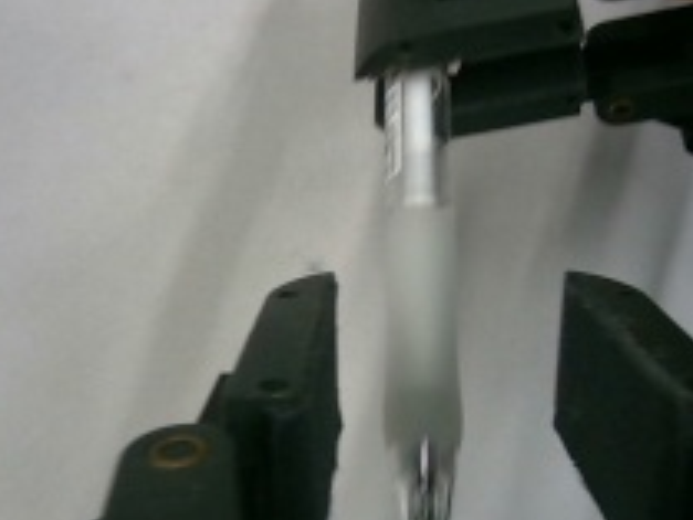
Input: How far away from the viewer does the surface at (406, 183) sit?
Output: 5.5 inches.
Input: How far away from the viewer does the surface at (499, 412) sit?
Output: 7.1 inches.
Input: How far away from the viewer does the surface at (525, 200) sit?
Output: 7.7 inches.
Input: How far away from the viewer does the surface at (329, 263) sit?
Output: 7.3 inches.
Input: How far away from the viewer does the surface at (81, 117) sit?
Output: 7.3 inches.
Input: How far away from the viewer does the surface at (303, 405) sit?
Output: 3.1 inches.
